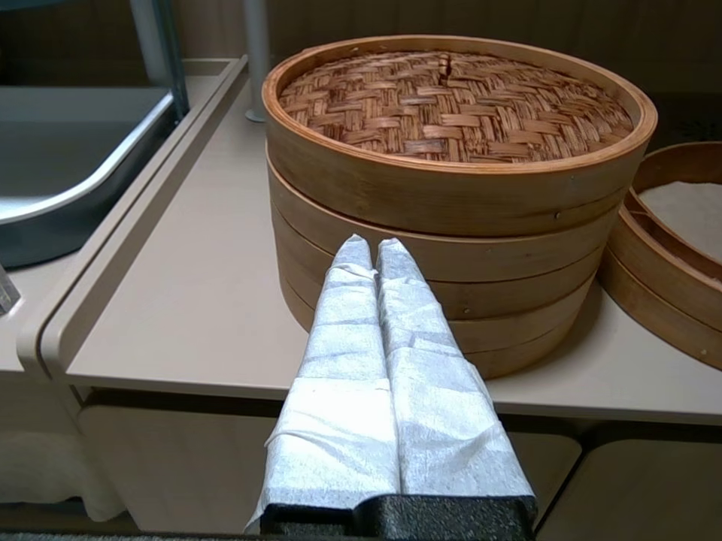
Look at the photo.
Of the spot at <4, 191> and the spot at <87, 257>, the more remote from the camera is the spot at <4, 191>.
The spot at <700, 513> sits 41.3 centimeters from the camera.
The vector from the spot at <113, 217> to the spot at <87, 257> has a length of 6.3 centimeters.
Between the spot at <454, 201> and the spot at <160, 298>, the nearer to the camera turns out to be the spot at <454, 201>.
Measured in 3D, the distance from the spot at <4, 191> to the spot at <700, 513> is 73.2 centimeters.
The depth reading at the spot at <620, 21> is 77.1 centimeters.
